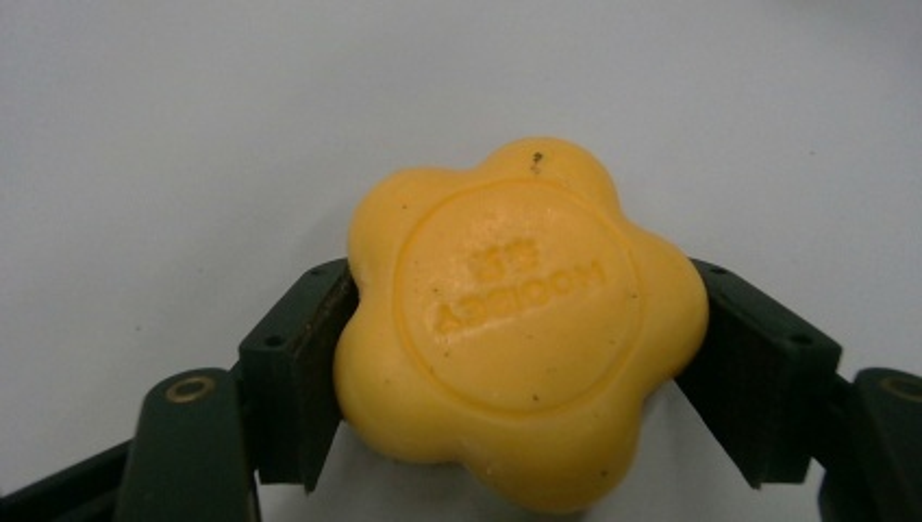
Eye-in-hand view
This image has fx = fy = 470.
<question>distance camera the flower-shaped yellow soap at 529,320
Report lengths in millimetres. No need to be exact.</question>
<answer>I'd estimate 66 mm.</answer>
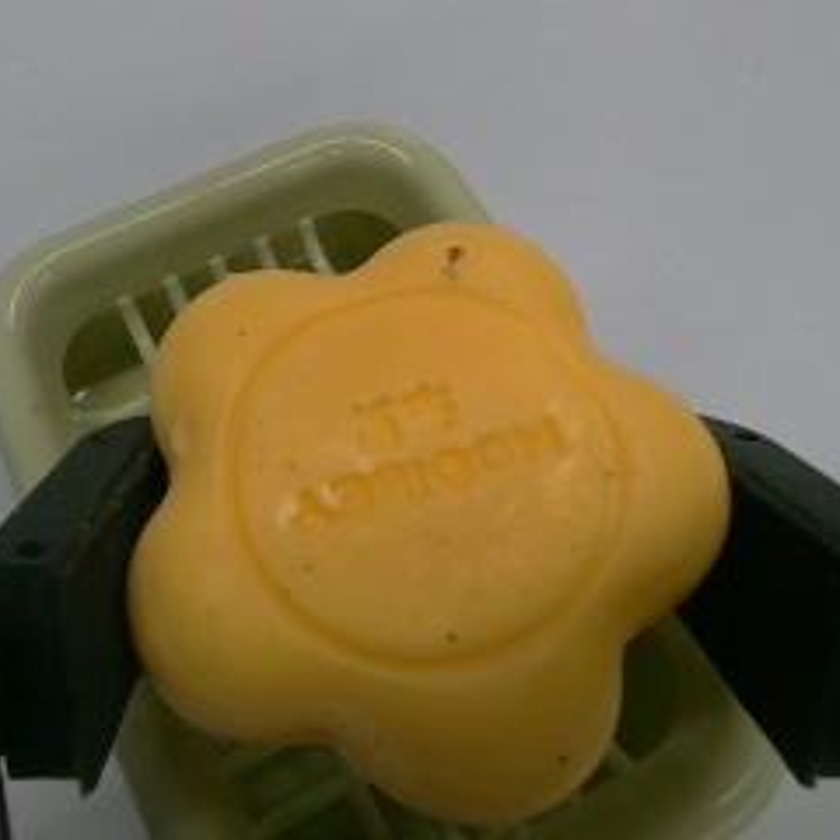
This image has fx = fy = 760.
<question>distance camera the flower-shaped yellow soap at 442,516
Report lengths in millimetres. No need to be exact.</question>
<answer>I'd estimate 66 mm.</answer>
